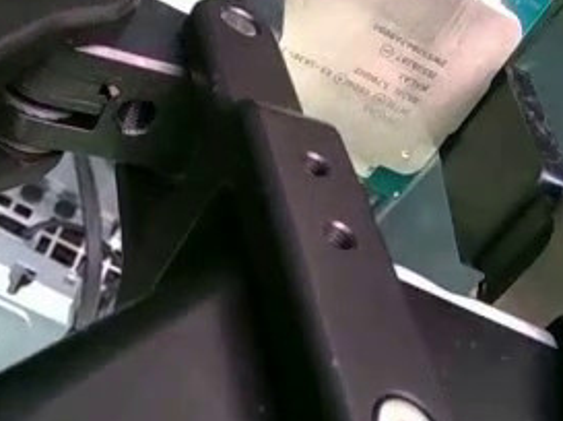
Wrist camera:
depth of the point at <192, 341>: 73mm
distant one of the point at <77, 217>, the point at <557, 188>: the point at <77, 217>
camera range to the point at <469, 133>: 154mm
